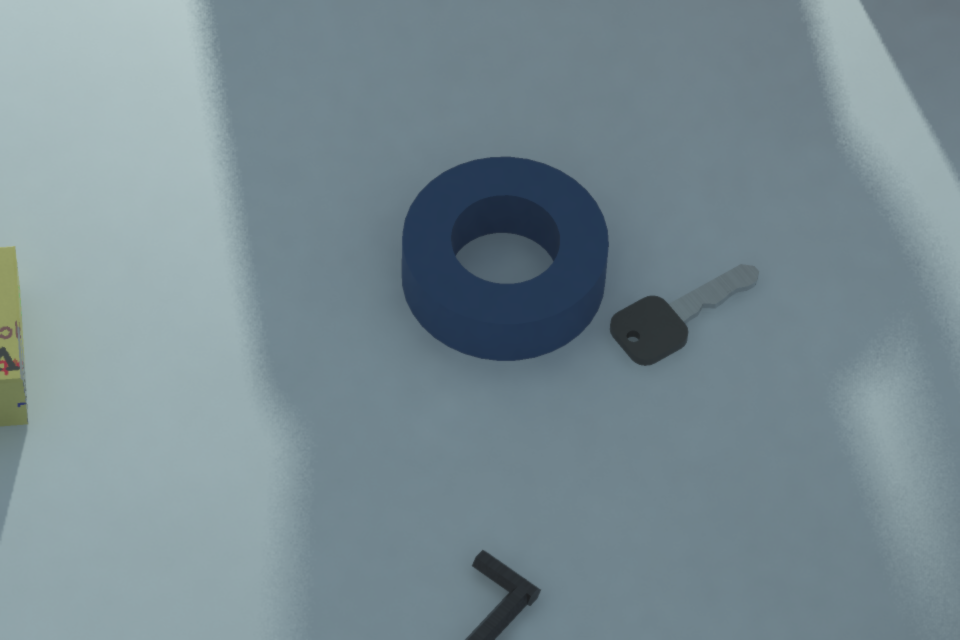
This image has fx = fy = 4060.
Can you tell how far the key located at (671, 319) is from the camera (centimetres)? Digits only.

119.3

does the camera sit more than 50 cm from point (751, 278)
(yes/no)

yes

i need the depth for point (852, 537)
I need it in centimetres. Digits only.

115.6

What distance is there between point (544, 282) and the key located at (671, 319) (centimetres)? Digits only.

4.1

Point (852, 537) is how far from point (558, 281) (centimetres)? Digits only.

11.3

Give me the depth of point (511, 583). I need it in centimetres. Digits only.

113.8

What's the distance to point (63, 248) from the camera position (centimetres)? Digits only.

120.5

